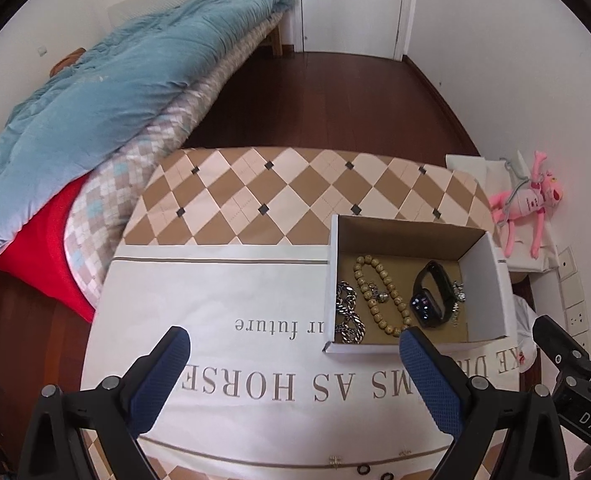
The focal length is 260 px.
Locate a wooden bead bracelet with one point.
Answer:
(379,296)

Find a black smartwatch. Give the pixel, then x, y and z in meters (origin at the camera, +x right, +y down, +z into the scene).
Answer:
[431, 300], at (0.141, 0.061, 0.233)

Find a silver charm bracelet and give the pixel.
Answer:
(457, 300)

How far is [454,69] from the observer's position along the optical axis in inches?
39.86

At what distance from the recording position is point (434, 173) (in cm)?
36.3

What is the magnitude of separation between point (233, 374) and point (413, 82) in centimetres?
205.2

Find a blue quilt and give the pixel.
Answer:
[95,95]

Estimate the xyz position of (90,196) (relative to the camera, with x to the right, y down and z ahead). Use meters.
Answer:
(-0.343, -0.079, 0.325)

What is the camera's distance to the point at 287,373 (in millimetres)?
230

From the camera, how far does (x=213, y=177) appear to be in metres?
0.37

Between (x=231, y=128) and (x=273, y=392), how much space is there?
120.8 centimetres

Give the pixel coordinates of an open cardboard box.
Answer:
(485, 292)

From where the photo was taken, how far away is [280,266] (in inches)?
11.47

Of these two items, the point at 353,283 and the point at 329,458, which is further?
the point at 353,283

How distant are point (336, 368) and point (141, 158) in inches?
18.66

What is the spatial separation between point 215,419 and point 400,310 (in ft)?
0.75

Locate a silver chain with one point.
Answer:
(348,313)

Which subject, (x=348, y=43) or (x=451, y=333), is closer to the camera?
(x=451, y=333)

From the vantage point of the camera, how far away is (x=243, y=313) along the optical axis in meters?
0.26

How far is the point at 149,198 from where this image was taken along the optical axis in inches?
13.99

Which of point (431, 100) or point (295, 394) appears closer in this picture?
point (295, 394)

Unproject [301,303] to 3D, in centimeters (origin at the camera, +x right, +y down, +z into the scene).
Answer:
(0.7, 6.7, 26.9)

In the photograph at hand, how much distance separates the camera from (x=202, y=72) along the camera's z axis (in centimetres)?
51.8
